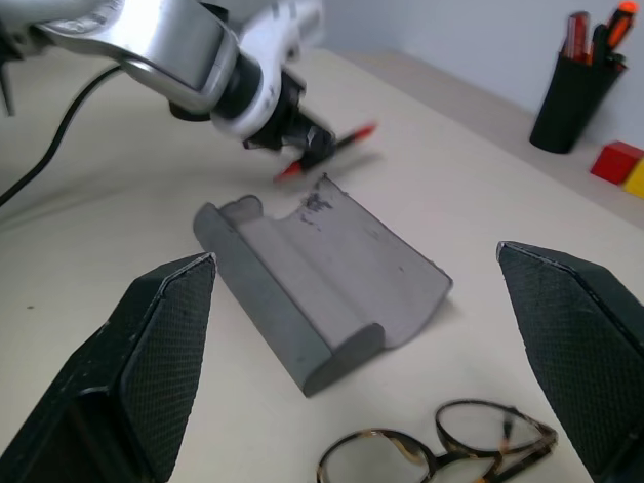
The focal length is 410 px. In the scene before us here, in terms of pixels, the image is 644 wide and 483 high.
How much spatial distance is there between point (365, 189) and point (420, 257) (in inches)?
5.92

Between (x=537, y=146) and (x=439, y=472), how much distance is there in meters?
0.529

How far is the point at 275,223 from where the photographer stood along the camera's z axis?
0.338m

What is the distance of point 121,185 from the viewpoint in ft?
1.139

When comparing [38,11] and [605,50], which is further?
[605,50]

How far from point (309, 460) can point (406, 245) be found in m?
0.151

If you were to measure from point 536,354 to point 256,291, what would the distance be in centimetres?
18.8

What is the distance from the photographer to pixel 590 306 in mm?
70

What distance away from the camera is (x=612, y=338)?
0.064m

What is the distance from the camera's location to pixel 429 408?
22.5 cm

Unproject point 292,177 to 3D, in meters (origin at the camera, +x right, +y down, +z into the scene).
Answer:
(-0.029, -0.063, 0.402)

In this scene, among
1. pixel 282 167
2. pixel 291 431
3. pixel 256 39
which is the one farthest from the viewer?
pixel 282 167

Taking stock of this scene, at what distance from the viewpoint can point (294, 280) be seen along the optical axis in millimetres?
287

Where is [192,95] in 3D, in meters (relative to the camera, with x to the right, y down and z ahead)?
(-0.085, -0.096, 0.262)

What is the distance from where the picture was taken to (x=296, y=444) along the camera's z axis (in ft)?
0.652

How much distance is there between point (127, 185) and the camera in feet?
1.143

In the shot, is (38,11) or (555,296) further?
(38,11)

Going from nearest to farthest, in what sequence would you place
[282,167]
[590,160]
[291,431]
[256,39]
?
1. [291,431]
2. [256,39]
3. [282,167]
4. [590,160]

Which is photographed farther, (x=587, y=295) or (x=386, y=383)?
(x=386, y=383)

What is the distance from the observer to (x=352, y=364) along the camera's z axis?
0.232m

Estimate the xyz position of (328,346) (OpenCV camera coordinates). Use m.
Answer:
(0.003, 0.056, 0.216)

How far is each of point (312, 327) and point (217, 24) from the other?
20.2 centimetres

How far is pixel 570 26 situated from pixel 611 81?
0.089m
